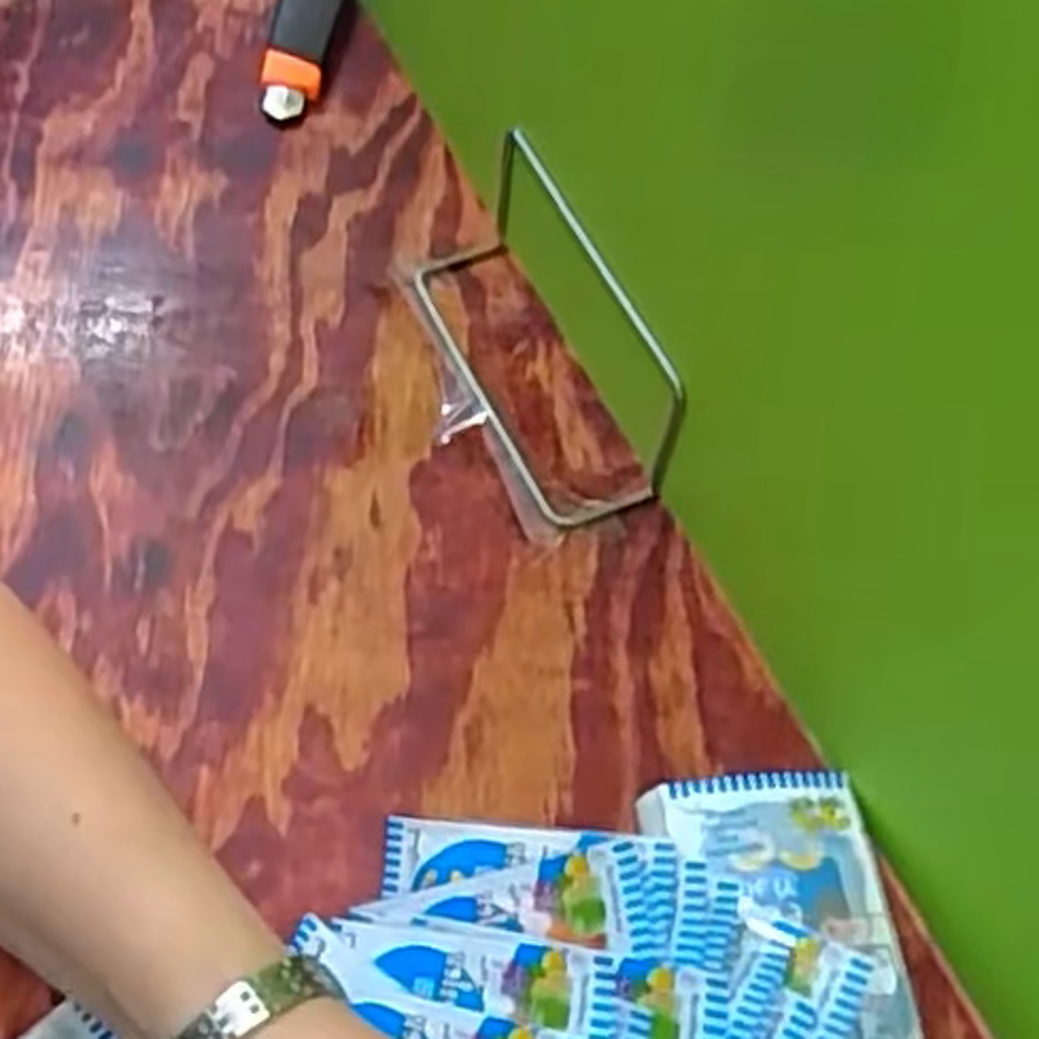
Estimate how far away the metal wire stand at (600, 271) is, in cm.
55.2
